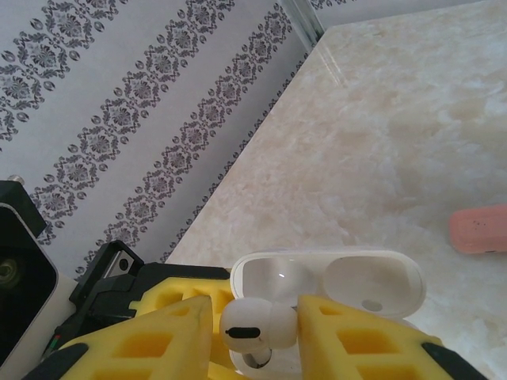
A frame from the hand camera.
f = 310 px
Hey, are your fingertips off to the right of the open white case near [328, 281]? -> No
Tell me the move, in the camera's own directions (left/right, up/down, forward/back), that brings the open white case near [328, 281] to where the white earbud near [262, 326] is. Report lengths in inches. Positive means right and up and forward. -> [-0.8, -0.3, -0.6]
